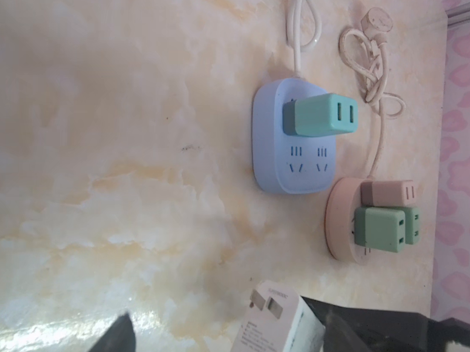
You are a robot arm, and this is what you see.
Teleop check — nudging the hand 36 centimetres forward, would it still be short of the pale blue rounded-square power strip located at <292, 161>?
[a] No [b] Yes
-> [a] No
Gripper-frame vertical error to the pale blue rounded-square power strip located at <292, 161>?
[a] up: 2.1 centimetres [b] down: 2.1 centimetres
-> [b] down: 2.1 centimetres
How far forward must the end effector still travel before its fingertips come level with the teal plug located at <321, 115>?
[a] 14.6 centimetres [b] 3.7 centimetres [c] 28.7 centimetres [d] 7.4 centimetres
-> [a] 14.6 centimetres
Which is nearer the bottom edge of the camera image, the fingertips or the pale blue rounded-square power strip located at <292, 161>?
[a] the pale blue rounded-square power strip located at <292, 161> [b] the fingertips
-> [b] the fingertips
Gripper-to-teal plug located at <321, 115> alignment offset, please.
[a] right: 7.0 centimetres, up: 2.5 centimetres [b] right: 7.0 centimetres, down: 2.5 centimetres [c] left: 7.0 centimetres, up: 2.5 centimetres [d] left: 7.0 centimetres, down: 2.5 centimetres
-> [a] right: 7.0 centimetres, up: 2.5 centimetres
